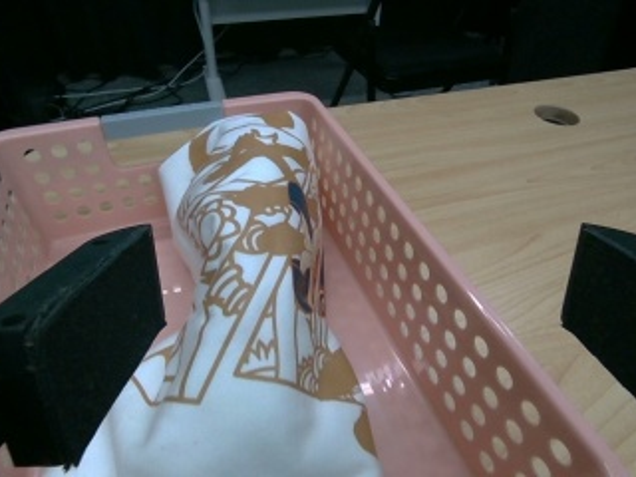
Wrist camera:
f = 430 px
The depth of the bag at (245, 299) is 17.5 centimeters.
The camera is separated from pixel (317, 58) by 215.1 centimeters.
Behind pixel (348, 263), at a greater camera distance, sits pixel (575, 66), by 97.9 centimeters.
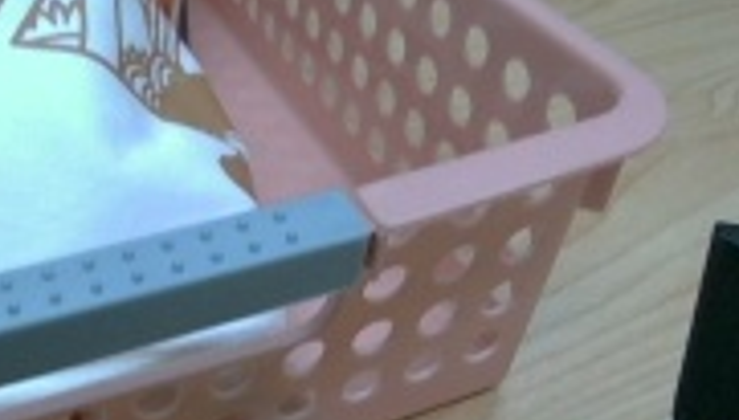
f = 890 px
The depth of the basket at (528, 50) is 19.4 centimeters.
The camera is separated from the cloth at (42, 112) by 18.3 centimeters.
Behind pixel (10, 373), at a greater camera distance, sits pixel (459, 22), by 9.5 centimeters.
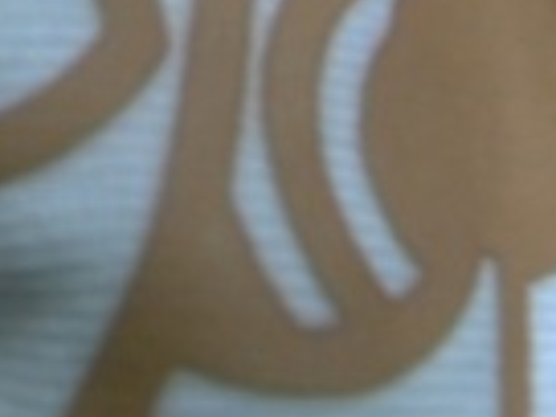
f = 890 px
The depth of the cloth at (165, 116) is 5.0 centimeters.
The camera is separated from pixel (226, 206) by 5.1 centimeters.
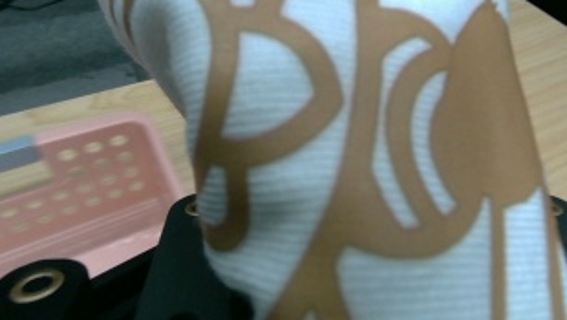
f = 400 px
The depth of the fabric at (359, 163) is 5.1 centimeters.
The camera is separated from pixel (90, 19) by 150.5 centimeters.
